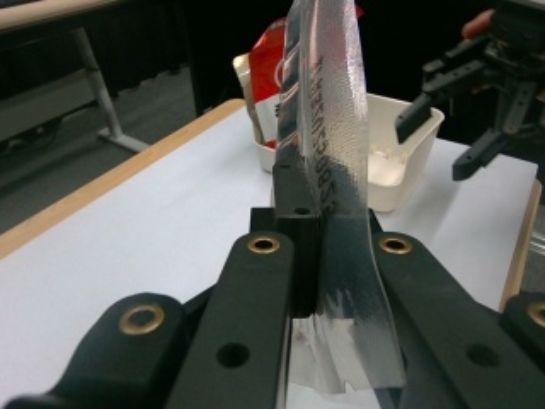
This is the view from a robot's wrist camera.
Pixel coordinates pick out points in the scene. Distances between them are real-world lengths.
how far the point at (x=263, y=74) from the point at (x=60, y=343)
36.3 cm.
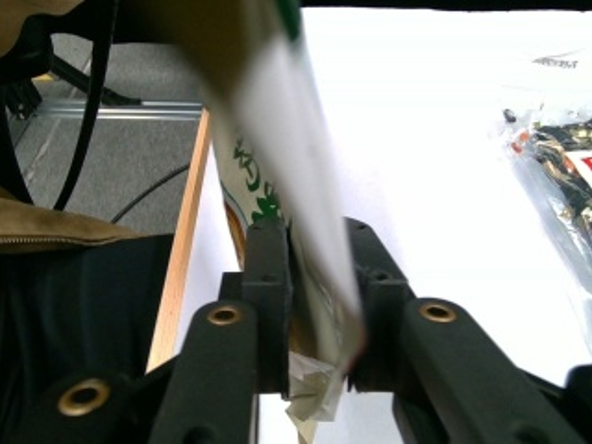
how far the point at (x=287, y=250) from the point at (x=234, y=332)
3.1 cm.
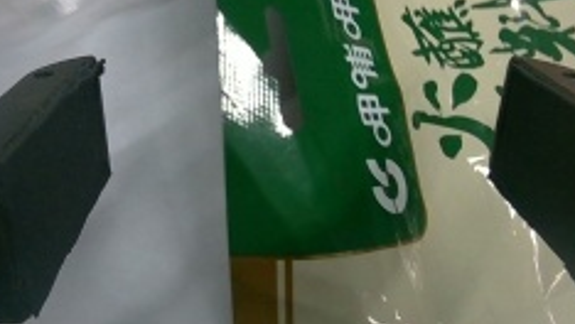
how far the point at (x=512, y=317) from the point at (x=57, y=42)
12.2 cm.
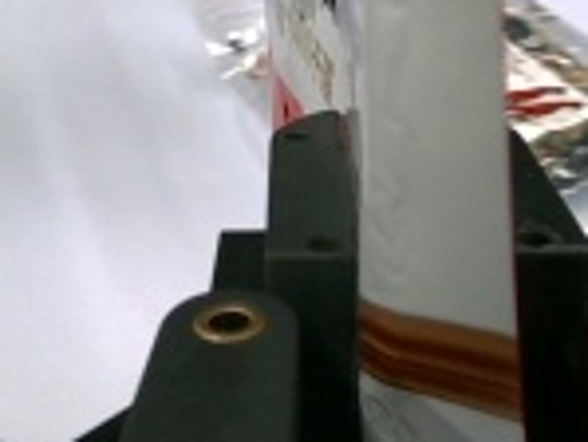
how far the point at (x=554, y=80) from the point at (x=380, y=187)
37.1 cm.
